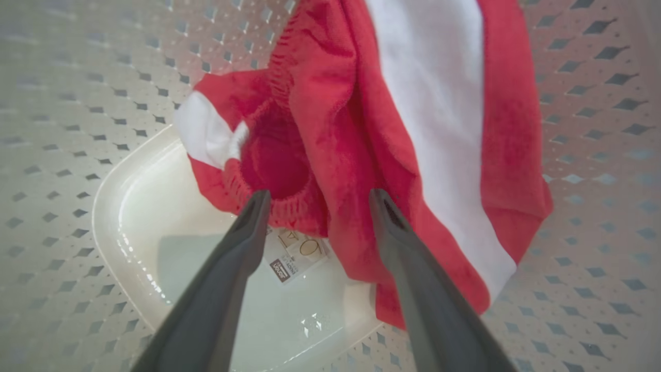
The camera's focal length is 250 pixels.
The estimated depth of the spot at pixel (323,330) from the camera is 184 millimeters.
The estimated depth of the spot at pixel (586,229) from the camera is 131 millimeters.
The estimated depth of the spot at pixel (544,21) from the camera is 113 millimeters.
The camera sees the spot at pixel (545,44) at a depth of 118 millimeters.
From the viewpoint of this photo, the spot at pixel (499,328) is 134 millimeters away.
